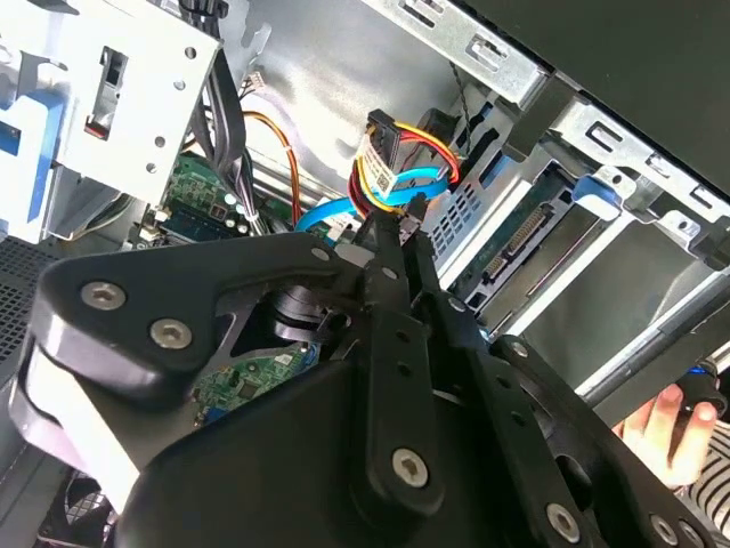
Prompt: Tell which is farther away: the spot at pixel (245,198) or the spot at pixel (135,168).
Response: the spot at pixel (245,198)

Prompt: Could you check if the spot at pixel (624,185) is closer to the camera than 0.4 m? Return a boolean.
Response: true

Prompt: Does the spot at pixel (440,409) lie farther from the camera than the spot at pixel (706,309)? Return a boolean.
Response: false

